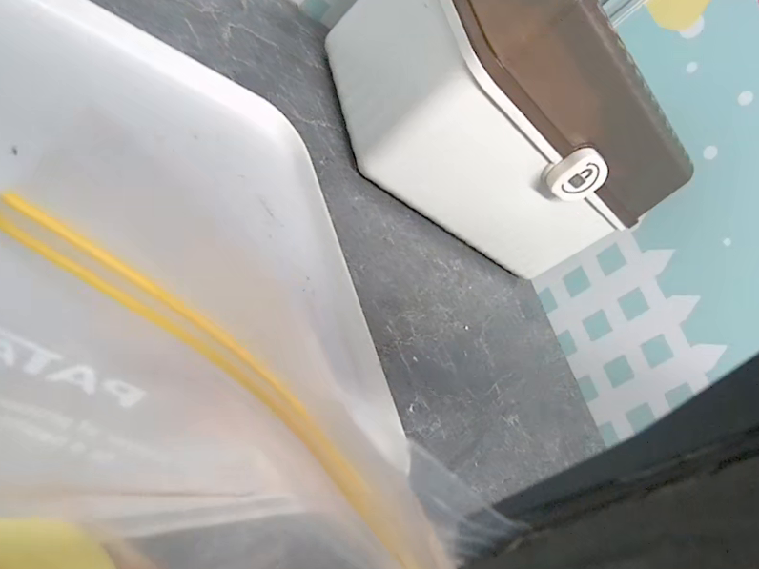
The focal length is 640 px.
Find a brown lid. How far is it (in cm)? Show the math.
Position in the image: (541, 34)
Opposite edges: (494, 81), (605, 16)
Size in the image = sqrt((605 - 494)^2 + (81 - 16)^2) = 129 px
Actual size: about 9.0 cm
Distance = focal length * actual size / size in the image = 640 * 9.0 / 129 = 44.7 cm
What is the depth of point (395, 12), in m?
0.535
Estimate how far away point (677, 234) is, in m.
0.748
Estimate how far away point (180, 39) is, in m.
0.424
